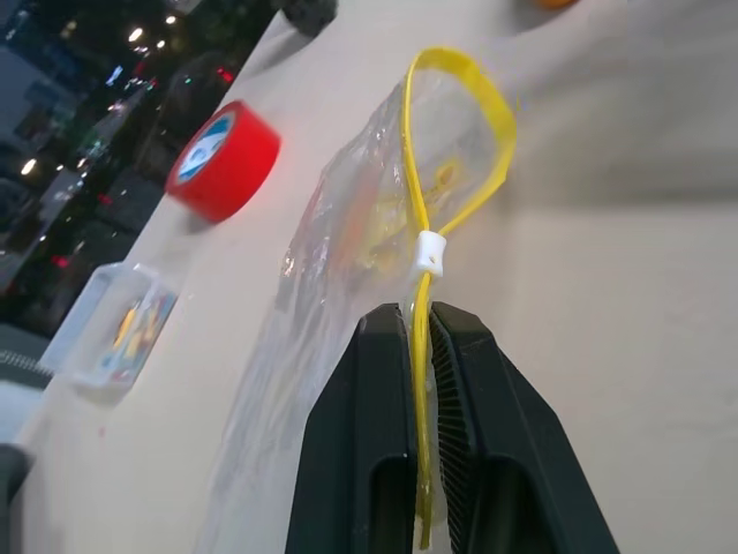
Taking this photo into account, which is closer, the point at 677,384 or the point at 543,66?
the point at 677,384

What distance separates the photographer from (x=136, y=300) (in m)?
0.415

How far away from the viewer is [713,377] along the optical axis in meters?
0.119

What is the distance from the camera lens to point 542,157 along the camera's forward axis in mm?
194

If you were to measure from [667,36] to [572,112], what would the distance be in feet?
0.150

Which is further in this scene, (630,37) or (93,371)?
(93,371)

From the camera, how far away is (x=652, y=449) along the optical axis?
4.71 inches

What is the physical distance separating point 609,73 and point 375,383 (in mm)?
196

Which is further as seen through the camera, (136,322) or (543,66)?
(136,322)

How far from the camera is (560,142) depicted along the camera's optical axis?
19.2cm

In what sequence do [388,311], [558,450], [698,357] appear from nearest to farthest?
1. [558,450]
2. [388,311]
3. [698,357]

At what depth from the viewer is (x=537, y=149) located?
198 mm

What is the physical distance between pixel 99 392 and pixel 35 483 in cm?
9.4

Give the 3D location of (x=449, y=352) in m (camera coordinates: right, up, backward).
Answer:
(0.013, -0.012, -0.075)

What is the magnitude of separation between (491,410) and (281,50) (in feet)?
2.074

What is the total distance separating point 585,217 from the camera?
16.7 centimetres

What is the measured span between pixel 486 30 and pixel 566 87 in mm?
101

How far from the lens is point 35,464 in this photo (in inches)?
16.61

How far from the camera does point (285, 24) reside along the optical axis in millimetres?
653

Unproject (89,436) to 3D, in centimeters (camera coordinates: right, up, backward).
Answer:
(-23.5, -13.0, -37.6)

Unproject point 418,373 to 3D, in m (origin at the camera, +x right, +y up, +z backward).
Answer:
(0.008, -0.016, -0.079)

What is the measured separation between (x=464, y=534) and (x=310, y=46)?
54.8 centimetres

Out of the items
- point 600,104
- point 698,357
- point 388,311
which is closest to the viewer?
point 388,311
